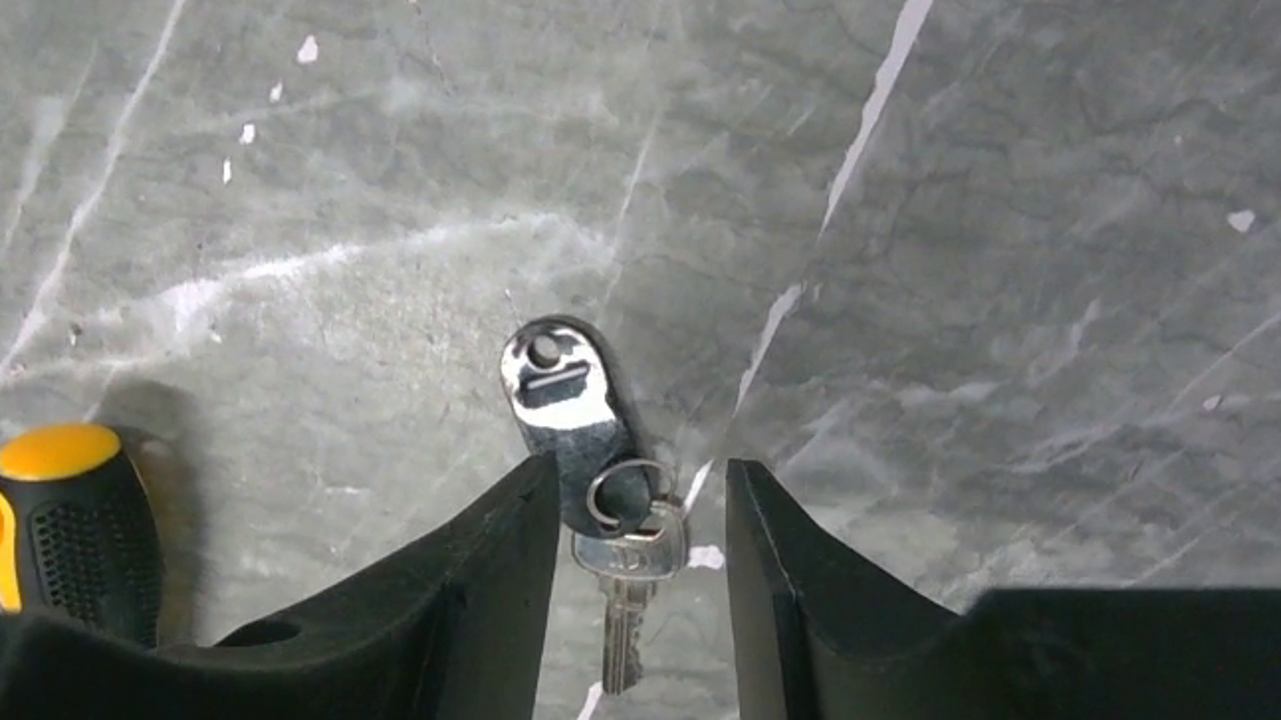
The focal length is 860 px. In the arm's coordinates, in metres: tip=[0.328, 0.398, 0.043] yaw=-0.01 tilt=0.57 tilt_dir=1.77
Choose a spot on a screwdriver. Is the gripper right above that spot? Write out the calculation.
Screwdriver: pixel (74, 530)
Spot straight below the gripper: (666, 414)
Offset right in the image ~ -0.115 m
Offset up in the image ~ -0.020 m
Image right, in the arm's axes = (cos(yaw), sin(yaw)) = (cos(-0.01), sin(-0.01)) = (1.000, -0.010)
Image up, in the arm's axes = (-sin(yaw), cos(yaw)) = (0.010, 1.000)
Move = offset right * image right + offset up * image up = -0.115 * (1.000, -0.010) + (-0.020) * (0.010, 1.000) = (-0.115, -0.019) m
Target = tip + move = (0.328, 0.398) + (-0.115, -0.019) = (0.213, 0.379) m
Length of the move = sqrt((-0.115)**2 + (-0.019)**2) = 0.117 m
Lined up (within 0.02 m)? 0.117 >= 0.02, so no
